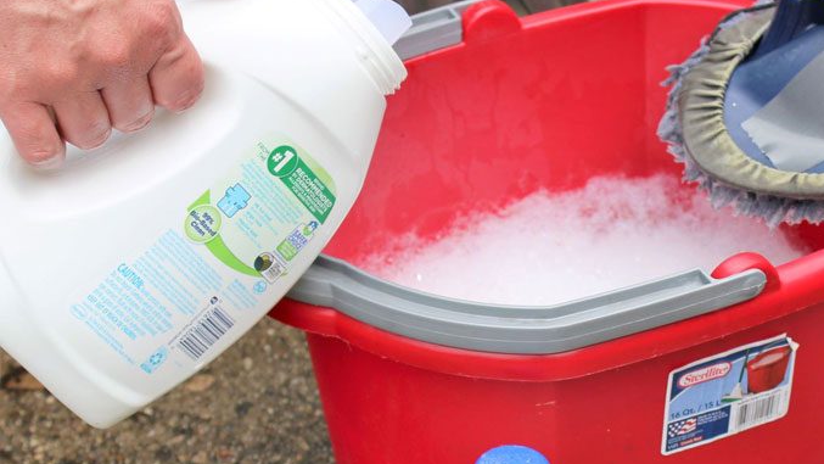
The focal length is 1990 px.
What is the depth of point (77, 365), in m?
0.95
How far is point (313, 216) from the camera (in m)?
0.98
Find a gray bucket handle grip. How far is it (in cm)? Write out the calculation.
Pixel: (517, 318)
Endpoints: (291, 296), (755, 296)
Size in the image = 755 - 291 = 464 px
True size: about 23.0 cm
Distance from the camera = focal length * true size / size in the image = 1990 * 23.0 / 464 = 98.6 cm
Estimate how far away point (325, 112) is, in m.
0.97
